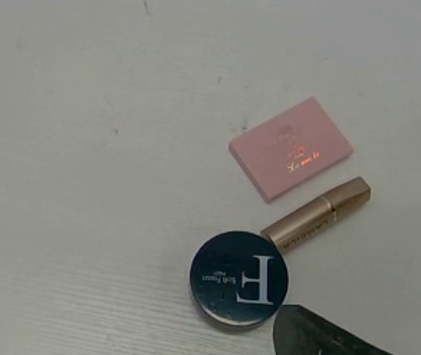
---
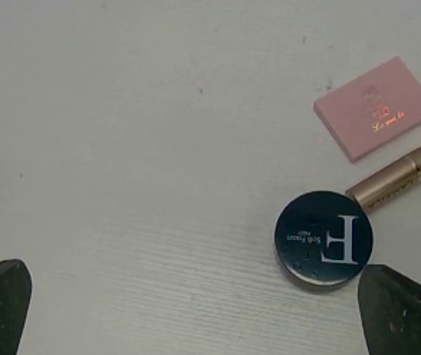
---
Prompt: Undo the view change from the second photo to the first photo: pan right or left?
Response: left

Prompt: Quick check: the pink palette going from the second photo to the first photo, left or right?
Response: left

